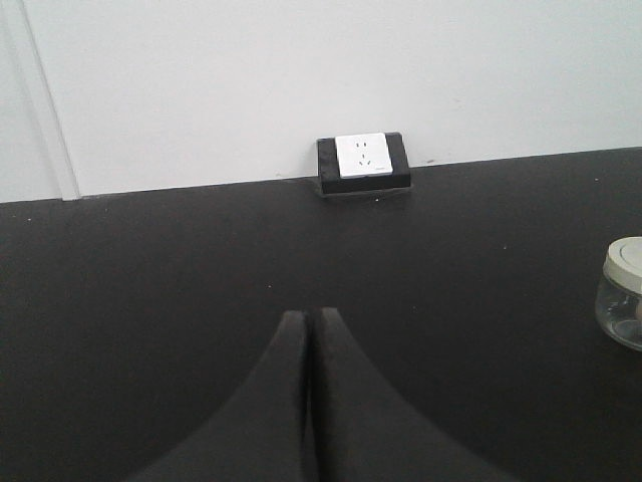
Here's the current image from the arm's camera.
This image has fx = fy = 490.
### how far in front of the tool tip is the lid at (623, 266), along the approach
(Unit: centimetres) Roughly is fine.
Approximately 26 centimetres.

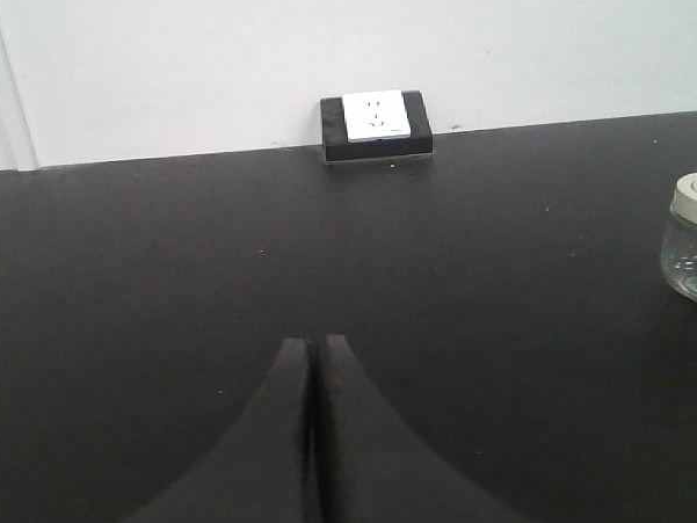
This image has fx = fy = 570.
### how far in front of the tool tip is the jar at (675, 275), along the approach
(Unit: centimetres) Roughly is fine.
Approximately 27 centimetres.

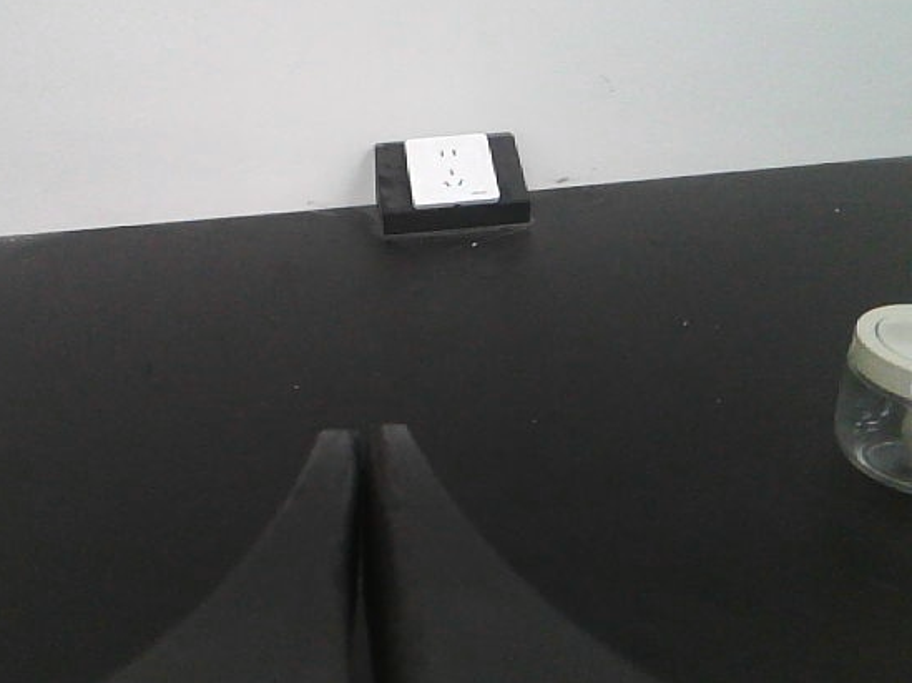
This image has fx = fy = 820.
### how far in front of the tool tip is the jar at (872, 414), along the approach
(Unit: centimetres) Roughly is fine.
Approximately 26 centimetres.

